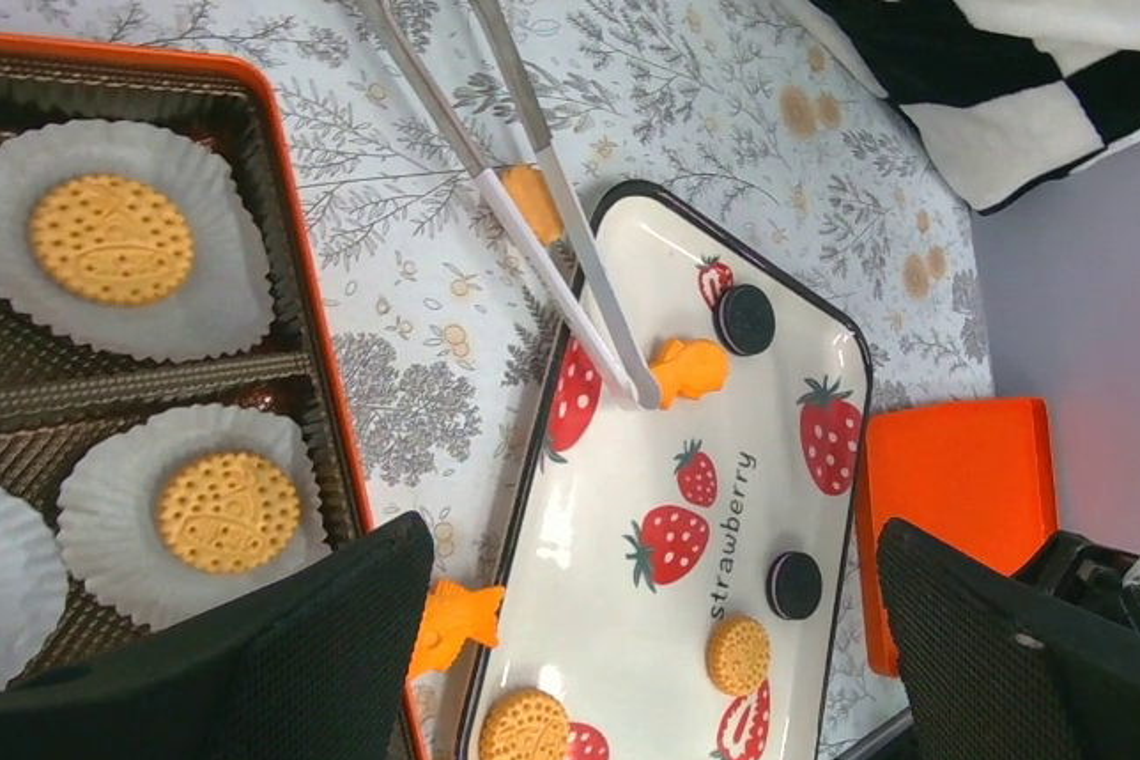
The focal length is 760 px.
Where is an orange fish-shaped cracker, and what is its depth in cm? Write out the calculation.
Pixel: (693, 364)
Edge pixels: (681, 341), (699, 398)
Size in pixels = √((699 - 681)² + (398 - 341)²) = 60 px
Real size ≈ 3.6 cm
Depth = focal length · real size / size in pixels = 760 · 3.6 / 60 = 45.6 cm
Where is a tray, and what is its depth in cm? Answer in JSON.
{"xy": [25, 397], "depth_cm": 23.2}
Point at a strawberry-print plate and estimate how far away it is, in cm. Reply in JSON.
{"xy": [677, 495], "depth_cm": 45.9}
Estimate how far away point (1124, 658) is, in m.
0.08
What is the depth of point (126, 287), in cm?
27.4
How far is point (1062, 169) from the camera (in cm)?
66.8
